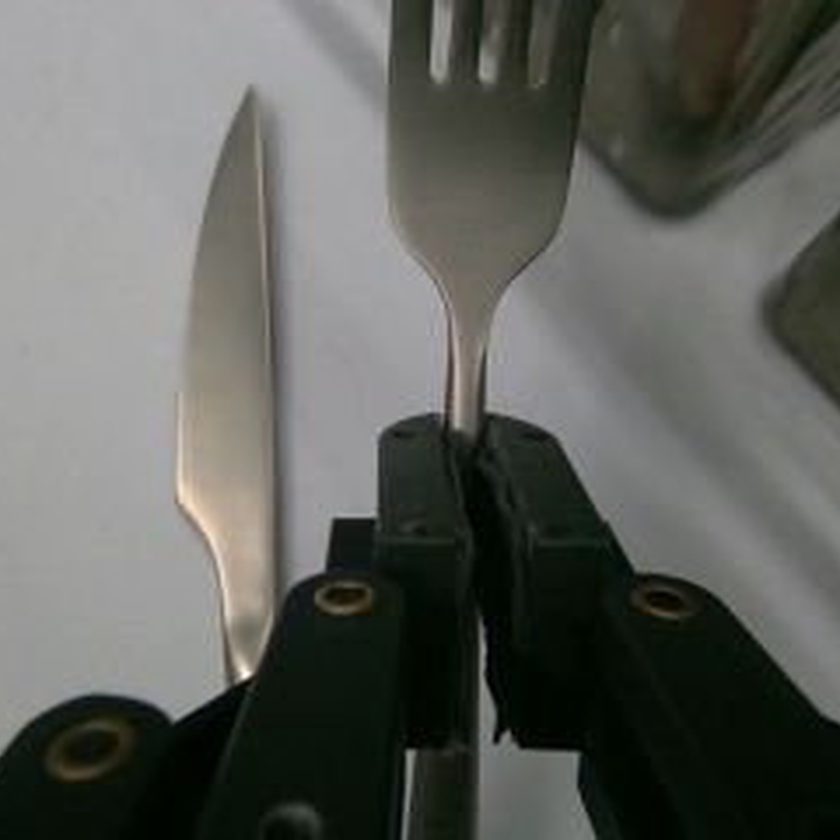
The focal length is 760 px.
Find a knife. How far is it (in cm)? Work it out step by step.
Pixel: (229, 404)
Edge pixels: (179, 387), (270, 384)
Size in pixels = √((270 − 179)² + (387 − 384)²) = 91 px
Actual size ≈ 2.1 cm
Distance from the camera = focal length × actual size ÷ size in pixels = 760 × 2.1 ÷ 91 = 17.5 cm
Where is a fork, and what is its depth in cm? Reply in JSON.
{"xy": [481, 166], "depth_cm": 9.7}
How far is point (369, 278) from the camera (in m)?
0.17
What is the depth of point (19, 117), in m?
0.19
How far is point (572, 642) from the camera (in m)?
0.07
